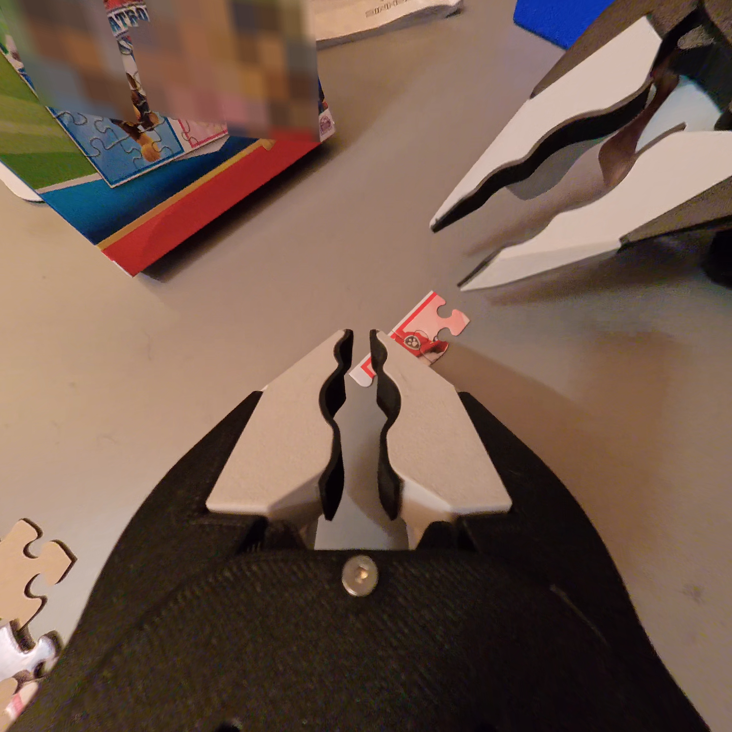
### What's the depth of pixel x=126, y=702 in this frame? A rough figure will do.
4 centimeters

### Any idea how far the white sheet at x=376, y=20 is from the grey table at x=277, y=309?
A. 69 centimeters
B. 32 centimeters
B.

### Estimate how far from the lens pixel x=320, y=328 is.
A. 11 centimeters
B. 20 centimeters
B.

### What's the as-the-crow-flies distance from pixel x=102, y=189 to pixel x=580, y=227?
A. 23 centimeters
B. 42 centimeters
C. 74 centimeters
A.

